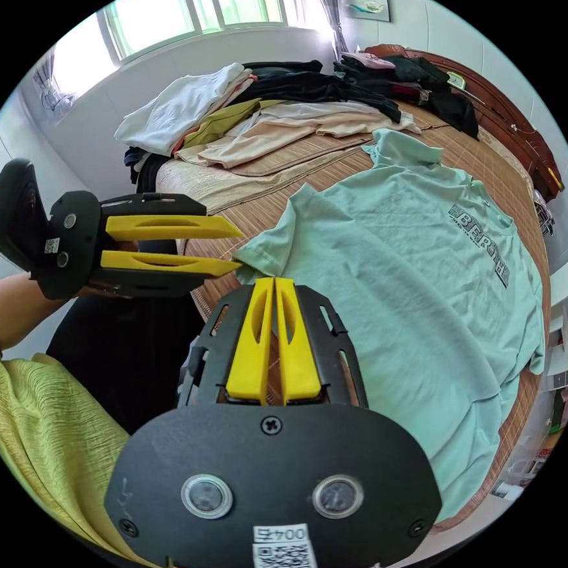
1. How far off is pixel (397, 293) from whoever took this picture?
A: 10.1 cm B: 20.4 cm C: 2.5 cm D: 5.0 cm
B
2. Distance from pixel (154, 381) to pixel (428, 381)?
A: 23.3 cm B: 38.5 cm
B
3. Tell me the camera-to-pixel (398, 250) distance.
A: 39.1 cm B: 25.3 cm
B
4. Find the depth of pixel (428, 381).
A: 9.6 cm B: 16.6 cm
B
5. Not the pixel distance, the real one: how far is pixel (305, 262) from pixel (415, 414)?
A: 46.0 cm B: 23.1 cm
B
